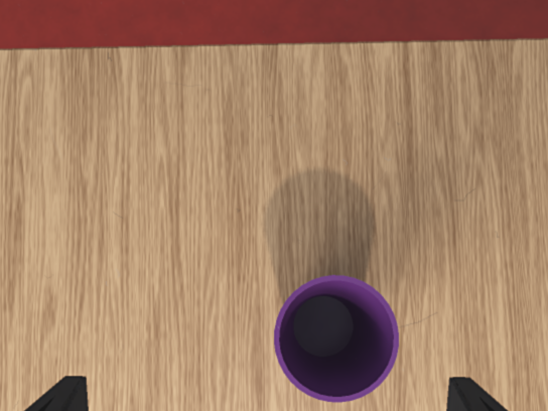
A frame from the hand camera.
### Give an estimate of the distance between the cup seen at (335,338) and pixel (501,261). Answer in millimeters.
135 mm

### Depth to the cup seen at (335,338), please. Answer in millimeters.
462 mm

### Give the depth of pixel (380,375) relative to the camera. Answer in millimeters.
357 mm

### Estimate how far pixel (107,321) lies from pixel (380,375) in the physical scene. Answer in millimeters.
212 mm

